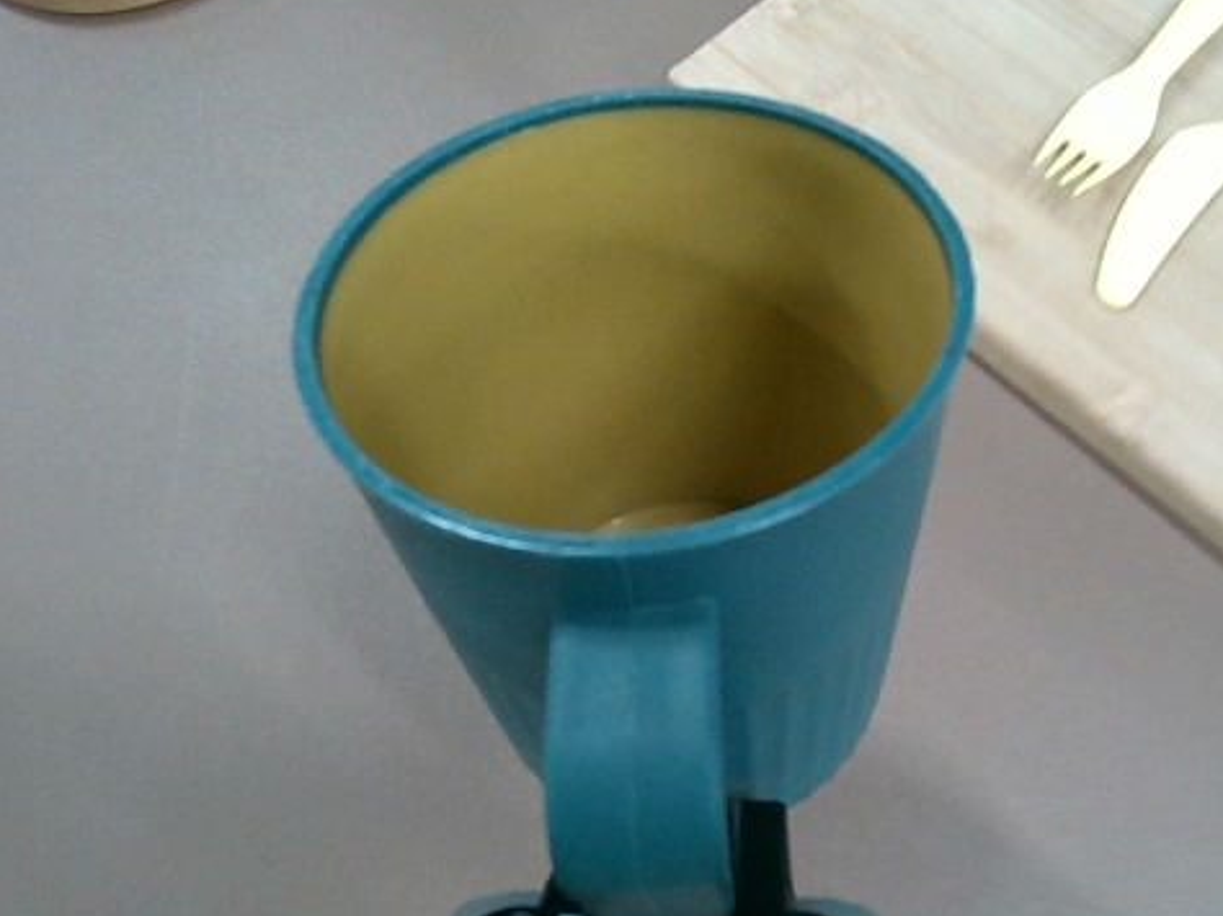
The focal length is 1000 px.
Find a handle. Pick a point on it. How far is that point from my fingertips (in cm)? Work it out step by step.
Where the fingertips would meet: at (680, 897), depth: about 16.4 cm
Handle: at (636, 767), depth: about 9.9 cm
Forward = object depth - fingertip depth = 9.9 - 16.4 = -6.5 cm
Right of the fingertips: about 0.0 cm
Down from the fingertips: about -3.8 cm
Straight-line distance = sqrt(forward^2 + right^2 + down^2) = sqrt((-6.5)^2 + 0.0^2 + (-3.8)^2) = 7.5 cm
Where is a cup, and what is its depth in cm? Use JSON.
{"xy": [630, 378], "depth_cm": 17.4}
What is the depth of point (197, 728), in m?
0.274
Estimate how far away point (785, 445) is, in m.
0.178
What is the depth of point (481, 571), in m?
0.108
